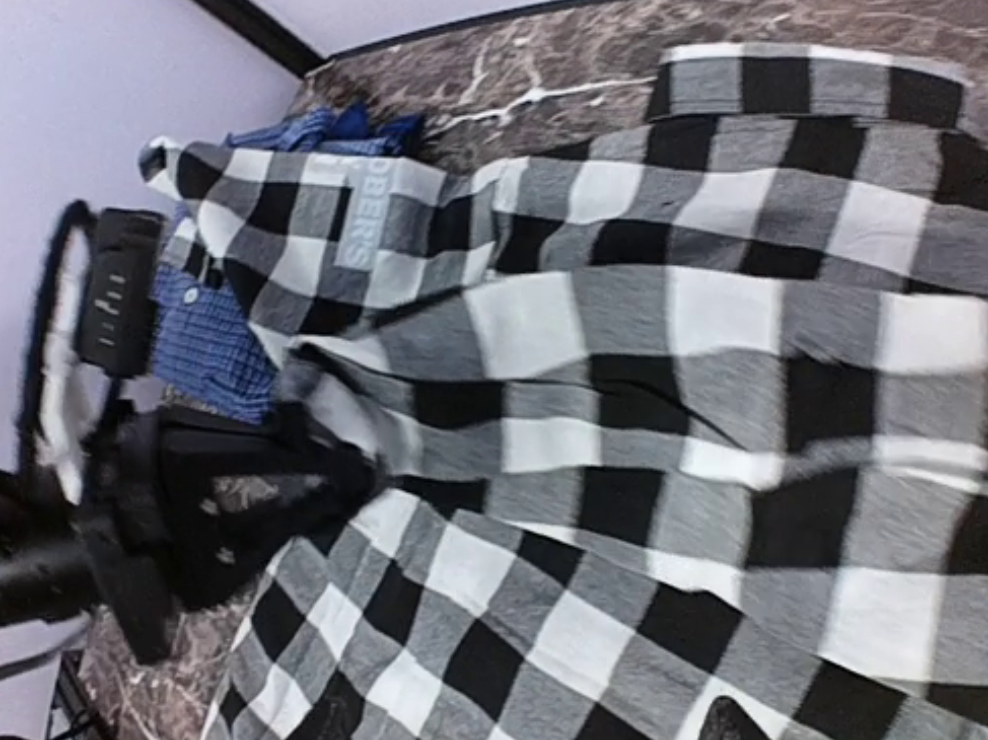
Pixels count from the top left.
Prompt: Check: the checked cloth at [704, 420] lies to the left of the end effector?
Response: no

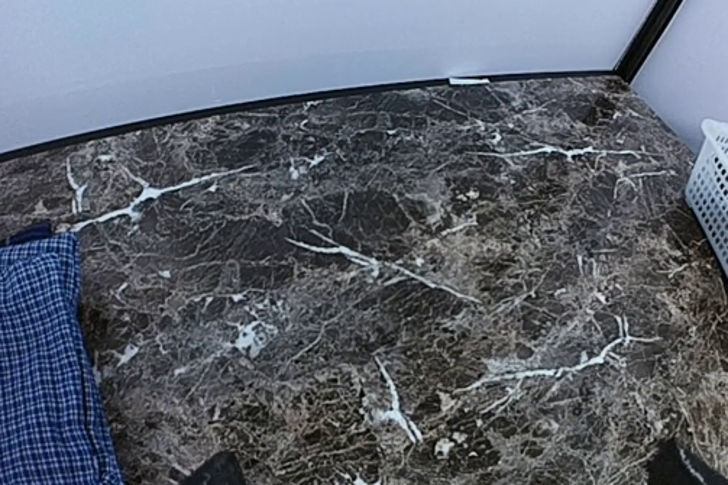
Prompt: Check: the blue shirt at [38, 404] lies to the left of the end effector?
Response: yes

